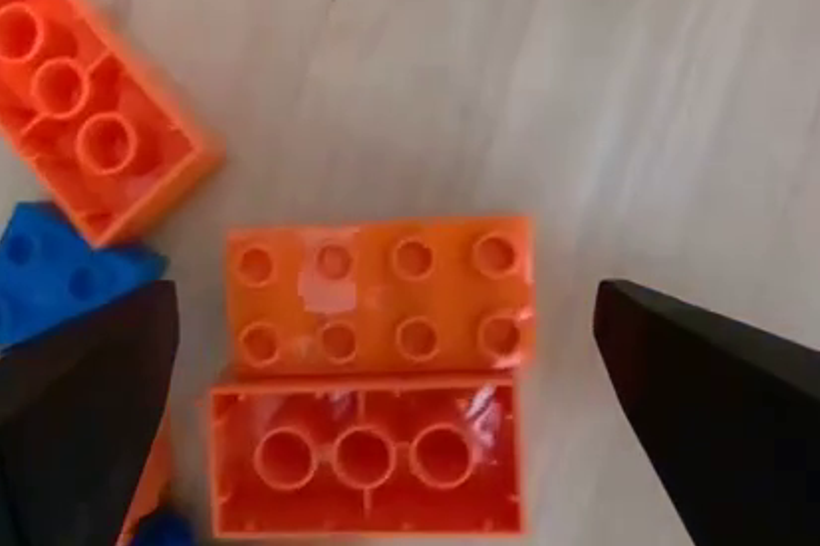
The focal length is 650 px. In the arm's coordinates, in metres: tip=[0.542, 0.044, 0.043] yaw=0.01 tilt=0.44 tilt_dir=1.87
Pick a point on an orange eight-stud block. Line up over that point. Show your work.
Orange eight-stud block: at (376, 296)
Where the gripper would land: (402, 293)
Error right in the picture ≈ -0.005 m
Error up in the picture ≈ 0.000 m
Picture right, in the arm's axes = (cos(yaw), sin(yaw)) = (cos(0.01), sin(0.01)) = (1.000, 0.010)
Picture up, in the arm's axes = (-sin(yaw), cos(yaw)) = (-0.010, 1.000)
Move = error right · picture right + error up · picture up = -0.005 · (1.000, 0.010) + 0.000 · (-0.010, 1.000) = (-0.005, 0.000) m
New position = tip + move = (0.542, 0.044) + (-0.005, 0.000) = (0.537, 0.044) m
Length of the move = √((-0.005)² + 0.000²) = 0.005 m
Lined up to begin with (within 0.02 m)? 0.005 < 0.02, so yes
